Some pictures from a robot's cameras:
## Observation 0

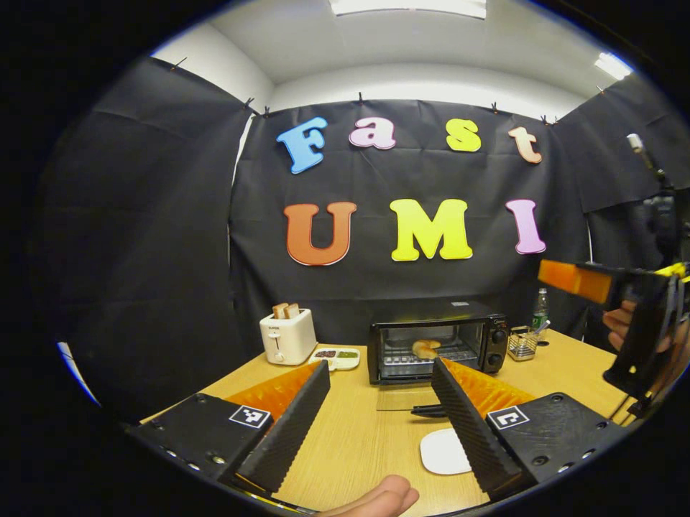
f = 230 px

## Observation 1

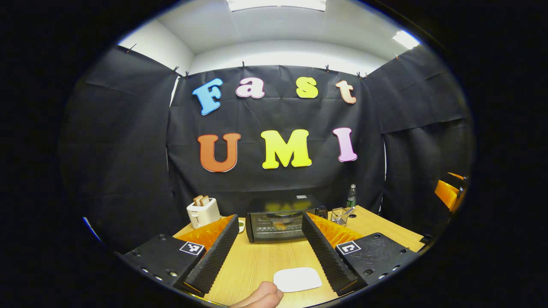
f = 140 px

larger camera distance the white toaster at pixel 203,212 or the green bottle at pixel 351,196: green bottle
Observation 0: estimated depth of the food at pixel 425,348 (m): 0.51
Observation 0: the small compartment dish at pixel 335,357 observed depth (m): 0.64
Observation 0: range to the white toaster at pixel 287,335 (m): 0.60
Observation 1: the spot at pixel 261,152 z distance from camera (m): 0.89
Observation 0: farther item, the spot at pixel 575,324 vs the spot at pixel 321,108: spot at pixel 321,108
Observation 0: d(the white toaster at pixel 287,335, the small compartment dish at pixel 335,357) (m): 0.17
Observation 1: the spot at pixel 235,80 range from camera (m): 0.91
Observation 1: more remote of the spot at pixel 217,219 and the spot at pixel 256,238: spot at pixel 217,219
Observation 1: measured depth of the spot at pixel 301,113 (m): 0.93
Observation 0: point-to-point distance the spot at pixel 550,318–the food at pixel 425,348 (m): 0.70
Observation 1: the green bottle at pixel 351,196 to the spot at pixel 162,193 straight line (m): 1.19
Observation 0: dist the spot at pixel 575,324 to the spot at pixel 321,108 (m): 1.80
